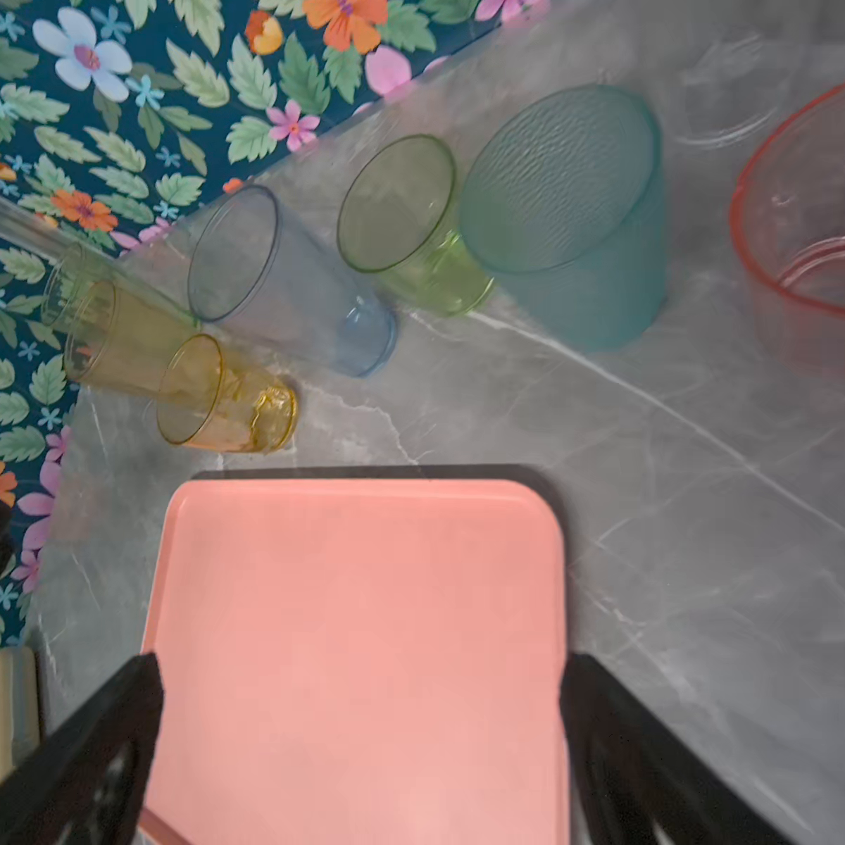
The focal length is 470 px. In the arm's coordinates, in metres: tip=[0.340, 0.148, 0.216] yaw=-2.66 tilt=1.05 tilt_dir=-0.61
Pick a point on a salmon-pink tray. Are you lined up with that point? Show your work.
Salmon-pink tray: pixel (356, 635)
Spot straight below the gripper: (601, 646)
Gap right in the image: about -0.152 m
Gap up in the image: about 0.004 m
Image right, in the arm's axes = (cos(yaw), sin(yaw)) = (cos(-2.66), sin(-2.66)) = (-0.886, -0.463)
Image up, in the arm's axes = (-sin(yaw), cos(yaw)) = (0.463, -0.886)
Move = gap right * image right + gap up * image up = -0.152 * (-0.886, -0.463) + 0.004 * (0.463, -0.886) = (0.137, 0.067) m
Goal = tip + move = (0.340, 0.148) + (0.137, 0.067) = (0.477, 0.215) m
Distance to move = sqrt(0.137^2 + 0.067^2) = 0.153 m
Lined up (within 0.02 m)? 0.153 >= 0.02, so no
